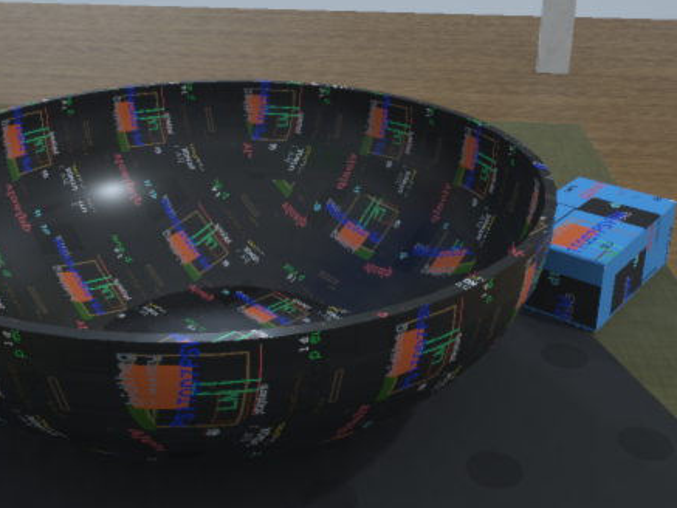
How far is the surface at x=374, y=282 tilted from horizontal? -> 31 degrees
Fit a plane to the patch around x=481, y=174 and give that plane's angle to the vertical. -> 13 degrees
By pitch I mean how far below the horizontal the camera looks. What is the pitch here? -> 26 degrees
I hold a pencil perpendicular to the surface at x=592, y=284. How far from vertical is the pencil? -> 90 degrees
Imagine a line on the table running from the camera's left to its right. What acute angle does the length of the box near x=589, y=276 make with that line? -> 52 degrees
